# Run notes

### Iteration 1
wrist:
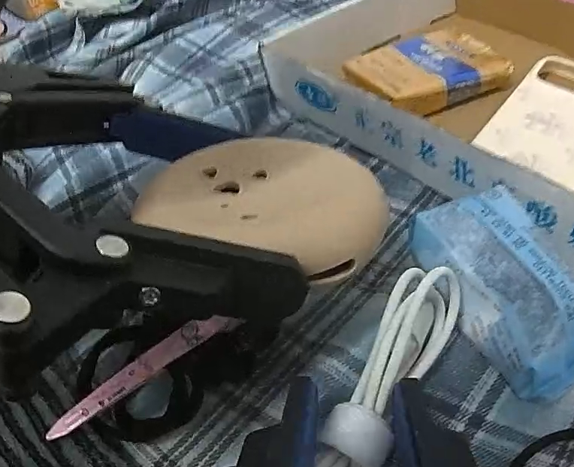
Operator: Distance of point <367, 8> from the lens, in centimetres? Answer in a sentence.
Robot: Relative to the camera, point <367, 8> sits at a depth of 28 cm.
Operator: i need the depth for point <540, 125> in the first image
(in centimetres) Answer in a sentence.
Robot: From where the picture was taken, point <540, 125> in the first image is about 20 cm away.
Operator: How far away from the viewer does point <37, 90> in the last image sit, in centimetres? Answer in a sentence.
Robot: The z-distance from the camera to point <37, 90> in the last image is 15 cm.

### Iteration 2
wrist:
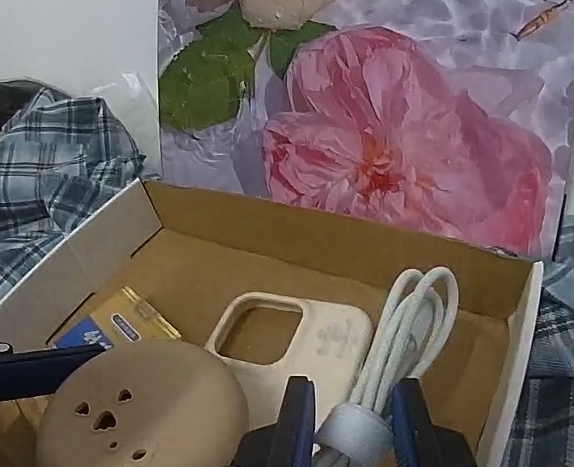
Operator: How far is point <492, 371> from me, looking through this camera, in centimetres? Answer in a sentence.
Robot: In camera coordinates, point <492, 371> has a depth of 17 cm.
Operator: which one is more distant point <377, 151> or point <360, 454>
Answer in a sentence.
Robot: When point <377, 151> and point <360, 454> are compared by camera distance, the farther is point <377, 151>.
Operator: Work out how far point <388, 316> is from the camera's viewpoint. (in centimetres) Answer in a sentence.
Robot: The range from the camera to point <388, 316> is 13 cm.

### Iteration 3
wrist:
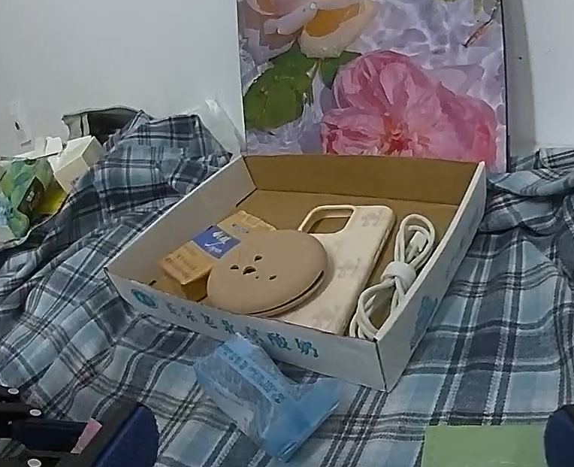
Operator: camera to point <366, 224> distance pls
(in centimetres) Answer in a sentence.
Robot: The camera's distance to point <366, 224> comes out to 34 cm.
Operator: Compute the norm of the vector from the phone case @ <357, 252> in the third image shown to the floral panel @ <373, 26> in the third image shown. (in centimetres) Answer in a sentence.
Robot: The distance of the phone case @ <357, 252> in the third image shown from the floral panel @ <373, 26> in the third image shown is about 23 cm.

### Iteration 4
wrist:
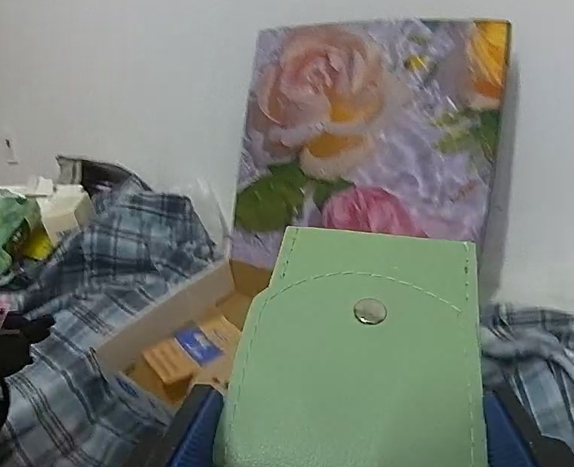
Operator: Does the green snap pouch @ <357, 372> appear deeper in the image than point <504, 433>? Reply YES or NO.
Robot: YES
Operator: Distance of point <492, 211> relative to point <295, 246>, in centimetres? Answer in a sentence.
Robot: Measured in 3D, the distance from point <295, 246> to point <492, 211> is 39 cm.
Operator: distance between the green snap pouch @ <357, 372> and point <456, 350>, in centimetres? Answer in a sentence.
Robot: Taking depth into account, the green snap pouch @ <357, 372> and point <456, 350> are 3 cm apart.
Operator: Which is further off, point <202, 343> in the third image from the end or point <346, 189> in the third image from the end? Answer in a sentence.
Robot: Comparing point <346, 189> in the third image from the end and point <202, 343> in the third image from the end, the more distant object is point <346, 189> in the third image from the end.
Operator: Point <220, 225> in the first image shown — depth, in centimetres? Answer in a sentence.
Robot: Point <220, 225> in the first image shown is at a depth of 13 cm.
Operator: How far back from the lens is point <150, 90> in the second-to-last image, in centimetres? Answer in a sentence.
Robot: Point <150, 90> in the second-to-last image is at a depth of 71 cm.
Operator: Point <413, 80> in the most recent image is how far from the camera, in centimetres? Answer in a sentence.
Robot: Point <413, 80> in the most recent image has a depth from the camera of 42 cm.
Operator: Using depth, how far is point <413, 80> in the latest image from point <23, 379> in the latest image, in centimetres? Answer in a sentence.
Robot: The actual distance between point <413, 80> in the latest image and point <23, 379> in the latest image is close to 48 cm.
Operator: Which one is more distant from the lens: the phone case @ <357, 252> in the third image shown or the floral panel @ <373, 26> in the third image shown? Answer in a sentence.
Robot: Of the phone case @ <357, 252> in the third image shown and the floral panel @ <373, 26> in the third image shown, the one sitting further away is the floral panel.
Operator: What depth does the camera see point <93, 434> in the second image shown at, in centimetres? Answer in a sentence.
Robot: The camera sees point <93, 434> in the second image shown at a depth of 14 cm.
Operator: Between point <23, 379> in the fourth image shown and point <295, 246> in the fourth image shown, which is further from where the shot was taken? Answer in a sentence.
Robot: Between point <23, 379> in the fourth image shown and point <295, 246> in the fourth image shown, the one that lies farther from the camera is point <23, 379> in the fourth image shown.
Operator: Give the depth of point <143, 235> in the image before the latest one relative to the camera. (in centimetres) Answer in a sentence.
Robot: Seen from the camera, point <143, 235> in the image before the latest one lies at a depth of 37 cm.
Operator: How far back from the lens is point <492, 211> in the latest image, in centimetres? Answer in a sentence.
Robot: Point <492, 211> in the latest image appears at a camera distance of 48 cm.
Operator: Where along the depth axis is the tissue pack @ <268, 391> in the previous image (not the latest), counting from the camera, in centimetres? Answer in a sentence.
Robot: Relative to the camera, the tissue pack @ <268, 391> in the previous image (not the latest) sits at a depth of 20 cm.
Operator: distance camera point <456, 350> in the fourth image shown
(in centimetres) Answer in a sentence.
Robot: The distance between the lens and point <456, 350> in the fourth image shown is 12 cm.
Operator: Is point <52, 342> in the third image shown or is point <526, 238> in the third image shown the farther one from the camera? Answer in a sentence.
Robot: When point <52, 342> in the third image shown and point <526, 238> in the third image shown are compared by camera distance, the farther is point <52, 342> in the third image shown.
